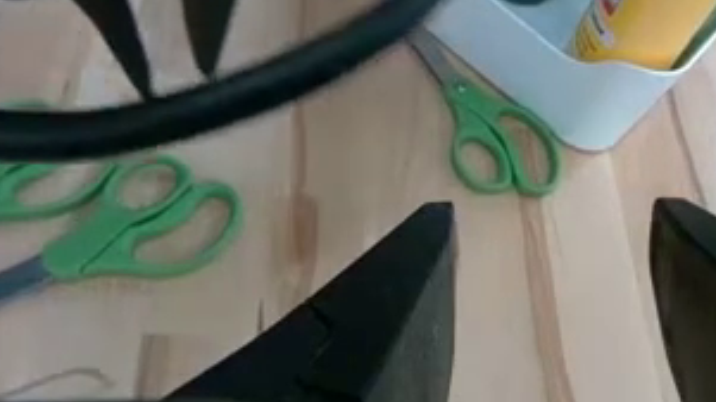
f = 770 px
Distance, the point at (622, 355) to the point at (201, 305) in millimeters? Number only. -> 185
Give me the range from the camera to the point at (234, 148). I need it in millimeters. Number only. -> 374
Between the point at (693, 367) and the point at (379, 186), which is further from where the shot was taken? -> point at (379, 186)
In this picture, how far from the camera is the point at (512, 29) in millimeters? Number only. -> 367
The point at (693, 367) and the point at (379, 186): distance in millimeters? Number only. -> 283
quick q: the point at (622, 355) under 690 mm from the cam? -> Yes
